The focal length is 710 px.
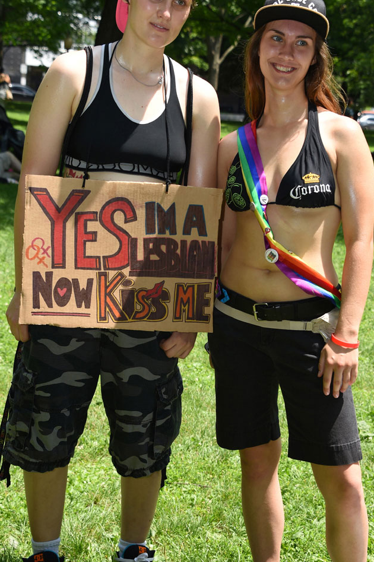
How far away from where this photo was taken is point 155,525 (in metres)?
3.66

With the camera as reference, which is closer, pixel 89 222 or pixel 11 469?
pixel 89 222

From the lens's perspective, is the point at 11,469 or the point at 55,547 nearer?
the point at 55,547

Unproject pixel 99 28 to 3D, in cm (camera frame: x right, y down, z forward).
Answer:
(-161, -466, 1307)

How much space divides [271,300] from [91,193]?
2.51ft

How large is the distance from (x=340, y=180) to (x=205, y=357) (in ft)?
12.9

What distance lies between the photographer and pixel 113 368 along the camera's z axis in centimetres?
268

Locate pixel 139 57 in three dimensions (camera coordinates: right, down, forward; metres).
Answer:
(-0.18, -0.82, 2.62)

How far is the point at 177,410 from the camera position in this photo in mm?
2823

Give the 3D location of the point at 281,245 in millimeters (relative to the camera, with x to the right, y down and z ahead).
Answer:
(339, -126, 2545)

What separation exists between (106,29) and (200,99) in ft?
35.7

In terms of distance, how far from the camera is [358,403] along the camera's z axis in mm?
5320

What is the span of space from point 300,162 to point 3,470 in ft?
5.58

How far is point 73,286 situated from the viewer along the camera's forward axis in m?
2.58

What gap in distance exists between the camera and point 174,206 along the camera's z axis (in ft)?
8.52

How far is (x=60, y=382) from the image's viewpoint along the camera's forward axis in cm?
263

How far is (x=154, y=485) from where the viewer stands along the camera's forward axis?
115 inches

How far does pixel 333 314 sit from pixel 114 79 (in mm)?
1175

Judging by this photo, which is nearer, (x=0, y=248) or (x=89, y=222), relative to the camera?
(x=89, y=222)

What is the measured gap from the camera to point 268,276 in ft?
8.64

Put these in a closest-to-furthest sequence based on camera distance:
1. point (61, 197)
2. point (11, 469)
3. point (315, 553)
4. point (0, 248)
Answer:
point (61, 197), point (315, 553), point (11, 469), point (0, 248)

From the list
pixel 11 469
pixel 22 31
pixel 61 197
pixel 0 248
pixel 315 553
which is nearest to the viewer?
pixel 61 197

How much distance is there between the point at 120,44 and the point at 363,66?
102ft
